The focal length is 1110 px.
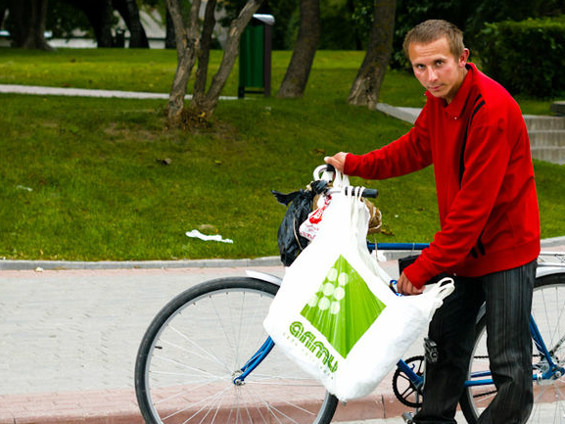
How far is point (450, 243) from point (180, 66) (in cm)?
982

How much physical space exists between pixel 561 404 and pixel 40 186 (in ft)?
25.8

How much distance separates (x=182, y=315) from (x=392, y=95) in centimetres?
1768

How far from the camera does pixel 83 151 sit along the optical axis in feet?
42.7

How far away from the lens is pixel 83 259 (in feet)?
32.4

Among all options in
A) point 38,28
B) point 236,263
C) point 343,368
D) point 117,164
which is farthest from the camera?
point 38,28

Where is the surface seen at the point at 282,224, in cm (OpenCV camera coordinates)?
(0, 5, 469)

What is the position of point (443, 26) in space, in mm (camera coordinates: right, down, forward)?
(632, -728, 4386)

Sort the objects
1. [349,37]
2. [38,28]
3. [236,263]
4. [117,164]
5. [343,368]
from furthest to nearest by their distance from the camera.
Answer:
[349,37] > [38,28] > [117,164] > [236,263] > [343,368]

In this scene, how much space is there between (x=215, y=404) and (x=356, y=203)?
1237 mm

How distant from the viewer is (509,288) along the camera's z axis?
4.51 m

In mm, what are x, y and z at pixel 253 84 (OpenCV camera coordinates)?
(-490, -2125, 18622)

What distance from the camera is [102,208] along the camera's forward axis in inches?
450

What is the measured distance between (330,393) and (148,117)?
10.0m

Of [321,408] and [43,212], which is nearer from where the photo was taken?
[321,408]

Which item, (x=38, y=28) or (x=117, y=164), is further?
(x=38, y=28)

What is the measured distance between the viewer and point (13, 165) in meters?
12.3

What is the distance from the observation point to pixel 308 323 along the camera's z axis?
14.6 feet

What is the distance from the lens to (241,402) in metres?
5.06

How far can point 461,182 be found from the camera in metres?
4.43

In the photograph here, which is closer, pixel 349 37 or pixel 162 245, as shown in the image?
pixel 162 245

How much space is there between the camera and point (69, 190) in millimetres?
11775

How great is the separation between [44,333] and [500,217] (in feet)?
12.4
